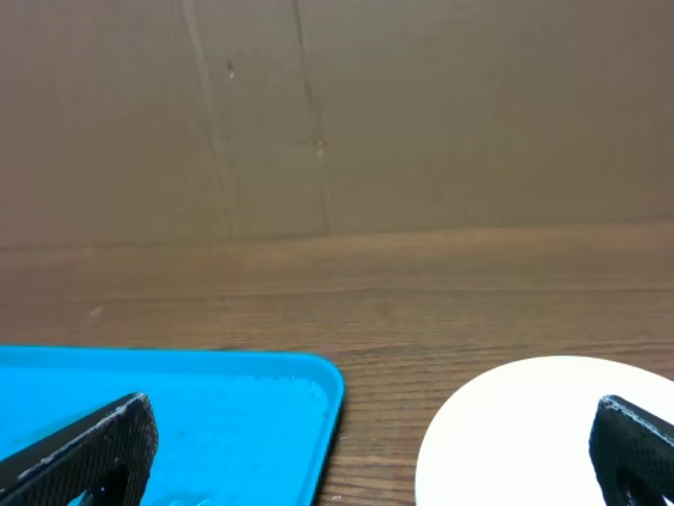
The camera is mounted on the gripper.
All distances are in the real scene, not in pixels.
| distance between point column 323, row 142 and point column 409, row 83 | 13.3 cm |
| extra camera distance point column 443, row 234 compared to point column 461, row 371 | 24.6 cm |
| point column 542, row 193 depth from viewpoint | 56.7 cm |
